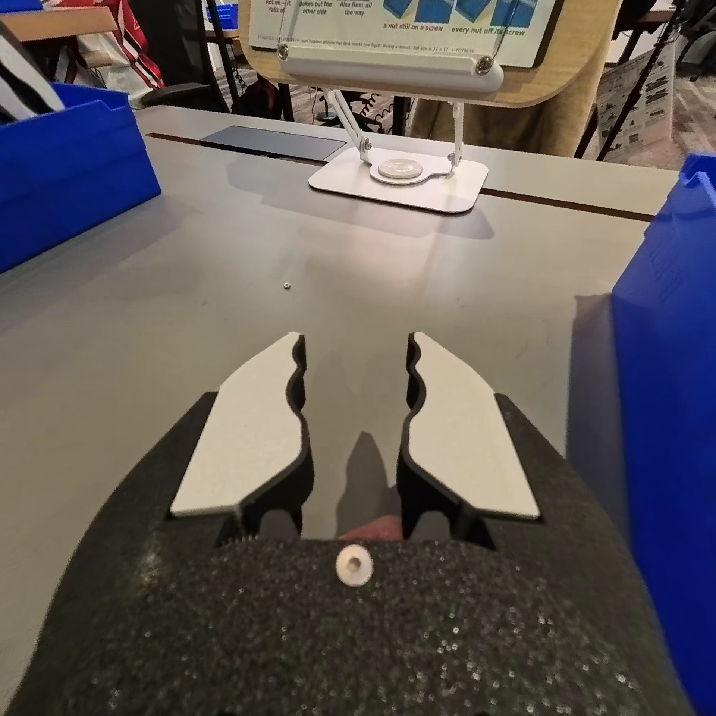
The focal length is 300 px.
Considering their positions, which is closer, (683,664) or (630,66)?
(683,664)

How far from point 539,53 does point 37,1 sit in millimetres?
959

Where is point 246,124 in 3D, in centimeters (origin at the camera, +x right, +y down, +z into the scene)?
(-22.1, -46.3, 59.7)

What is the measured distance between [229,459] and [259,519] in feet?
0.051

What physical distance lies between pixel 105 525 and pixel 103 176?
1.437ft

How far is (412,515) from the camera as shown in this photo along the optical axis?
15.9cm

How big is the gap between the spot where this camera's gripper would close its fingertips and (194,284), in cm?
21.7

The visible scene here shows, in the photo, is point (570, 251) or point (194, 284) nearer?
point (194, 284)

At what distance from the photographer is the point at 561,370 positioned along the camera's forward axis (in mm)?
215

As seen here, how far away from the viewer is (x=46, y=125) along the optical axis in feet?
0.925

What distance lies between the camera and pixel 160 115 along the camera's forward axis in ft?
2.111

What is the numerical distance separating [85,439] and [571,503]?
25.0 cm

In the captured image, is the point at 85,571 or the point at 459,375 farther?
the point at 459,375

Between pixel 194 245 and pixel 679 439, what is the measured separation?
404mm

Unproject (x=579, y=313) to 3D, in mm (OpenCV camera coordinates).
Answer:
(186, -38, 252)

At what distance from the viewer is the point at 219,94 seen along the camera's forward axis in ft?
3.770

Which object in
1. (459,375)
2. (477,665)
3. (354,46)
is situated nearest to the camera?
(477,665)

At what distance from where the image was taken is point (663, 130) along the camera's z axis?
5.110ft

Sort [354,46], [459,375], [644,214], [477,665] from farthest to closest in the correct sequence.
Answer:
[644,214]
[354,46]
[459,375]
[477,665]

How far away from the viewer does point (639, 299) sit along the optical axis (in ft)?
0.678

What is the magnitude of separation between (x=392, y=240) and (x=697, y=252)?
0.763 feet

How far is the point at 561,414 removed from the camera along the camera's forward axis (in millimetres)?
194

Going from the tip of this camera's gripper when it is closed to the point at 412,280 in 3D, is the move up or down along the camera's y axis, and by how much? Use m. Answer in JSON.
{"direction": "up", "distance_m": 0.063}

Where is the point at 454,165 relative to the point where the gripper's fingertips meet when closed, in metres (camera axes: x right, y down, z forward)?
(0.134, -0.256, 0.269)

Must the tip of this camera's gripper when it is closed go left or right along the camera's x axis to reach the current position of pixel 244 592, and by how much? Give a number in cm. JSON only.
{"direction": "left", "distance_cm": 1.7}

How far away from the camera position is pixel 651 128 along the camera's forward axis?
157.9cm

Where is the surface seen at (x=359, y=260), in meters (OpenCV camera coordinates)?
(0.002, -0.099, 0.305)
